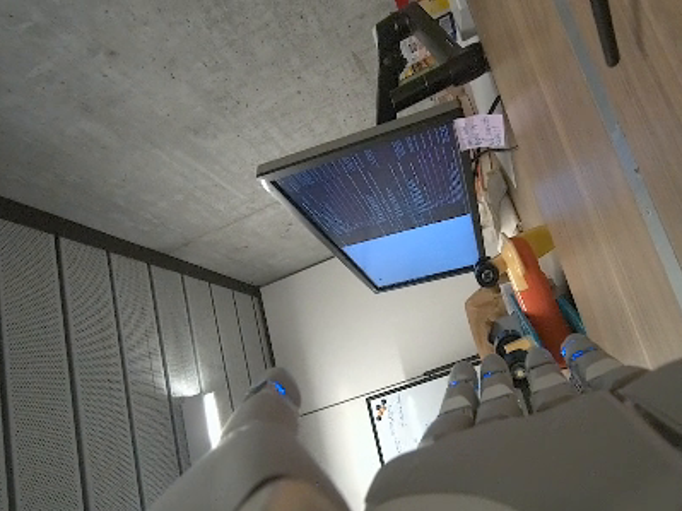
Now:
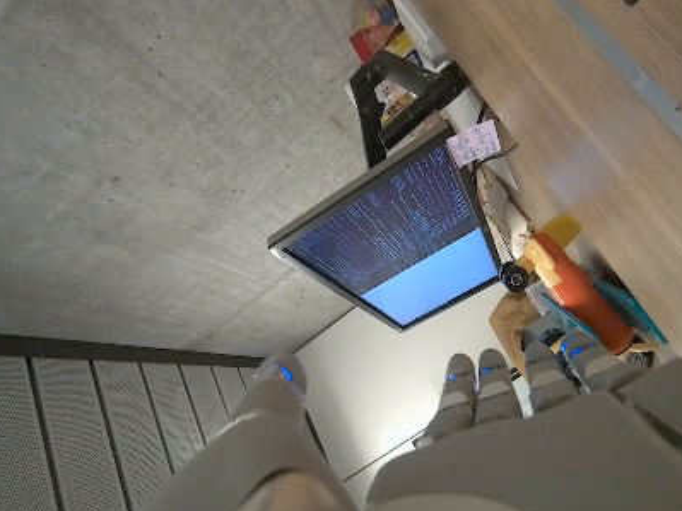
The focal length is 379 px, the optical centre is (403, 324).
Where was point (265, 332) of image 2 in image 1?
[244, 255]
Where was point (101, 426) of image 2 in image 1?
[57, 305]
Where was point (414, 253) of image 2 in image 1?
[402, 221]
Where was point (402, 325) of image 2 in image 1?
[378, 287]
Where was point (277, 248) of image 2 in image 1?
[266, 179]
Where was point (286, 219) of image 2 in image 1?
[287, 147]
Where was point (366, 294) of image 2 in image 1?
[348, 248]
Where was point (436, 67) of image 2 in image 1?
[464, 41]
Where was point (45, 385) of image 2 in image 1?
[3, 250]
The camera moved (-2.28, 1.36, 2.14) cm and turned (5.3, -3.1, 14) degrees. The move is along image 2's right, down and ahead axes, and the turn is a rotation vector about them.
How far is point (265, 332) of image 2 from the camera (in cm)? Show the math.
Same point in image 1: (244, 255)
Lens distortion: small
With the camera's turn undone = (244, 255) rotated by (-5.3, 3.1, -14) degrees = (261, 328)
Shift in x = 261 - 265 = -4 px, too small to triangulate
Estimated depth ≈ 218.8 cm
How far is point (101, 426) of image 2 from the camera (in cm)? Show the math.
Same point in image 1: (57, 305)
Lens distortion: small, but non-square pixels can throw off triangulation
Estimated depth ≈ 135.6 cm
